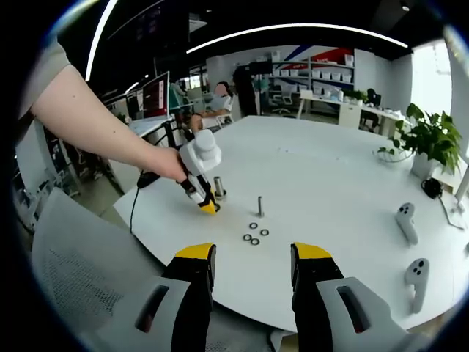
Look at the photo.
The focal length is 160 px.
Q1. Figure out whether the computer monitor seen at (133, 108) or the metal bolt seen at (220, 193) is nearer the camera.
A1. the metal bolt

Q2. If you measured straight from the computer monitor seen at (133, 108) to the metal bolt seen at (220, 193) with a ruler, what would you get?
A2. 4.931 m

